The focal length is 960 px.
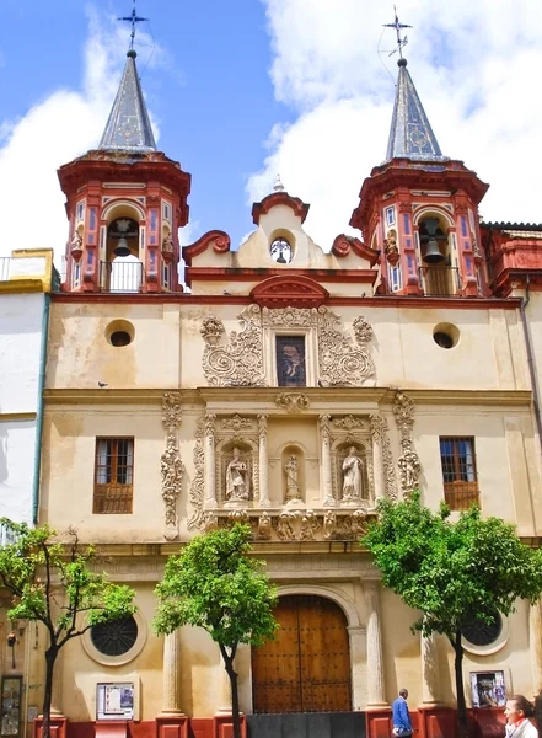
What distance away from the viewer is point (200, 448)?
944 inches

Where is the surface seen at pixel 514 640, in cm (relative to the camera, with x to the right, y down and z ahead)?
(585, 652, 2317)

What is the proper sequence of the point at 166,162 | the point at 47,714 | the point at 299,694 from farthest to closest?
the point at 166,162 > the point at 299,694 > the point at 47,714

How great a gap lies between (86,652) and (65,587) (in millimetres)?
1912

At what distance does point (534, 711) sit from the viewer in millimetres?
8727

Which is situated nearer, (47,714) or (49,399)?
(47,714)

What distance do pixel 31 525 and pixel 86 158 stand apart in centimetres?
1040

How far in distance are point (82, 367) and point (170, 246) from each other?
4368mm

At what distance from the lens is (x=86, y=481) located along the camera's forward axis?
2345 centimetres

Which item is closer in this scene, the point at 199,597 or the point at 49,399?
the point at 199,597

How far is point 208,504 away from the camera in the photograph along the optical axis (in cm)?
2322

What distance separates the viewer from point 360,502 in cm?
2366

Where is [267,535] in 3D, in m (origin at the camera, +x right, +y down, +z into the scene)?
(-0.09, 4.01, 23.19)

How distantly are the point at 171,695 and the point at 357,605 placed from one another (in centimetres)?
481

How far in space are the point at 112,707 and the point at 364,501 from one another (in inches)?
300

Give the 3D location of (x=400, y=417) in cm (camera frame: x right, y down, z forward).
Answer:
(330, 124, 2461)

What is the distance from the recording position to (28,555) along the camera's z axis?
2102 centimetres

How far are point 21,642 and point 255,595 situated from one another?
6307 mm

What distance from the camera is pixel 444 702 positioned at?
73.7ft

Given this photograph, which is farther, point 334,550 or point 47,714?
point 334,550

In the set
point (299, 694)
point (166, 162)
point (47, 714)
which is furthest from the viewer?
point (166, 162)

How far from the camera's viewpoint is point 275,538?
76.1 ft

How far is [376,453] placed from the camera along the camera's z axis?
24.1 metres
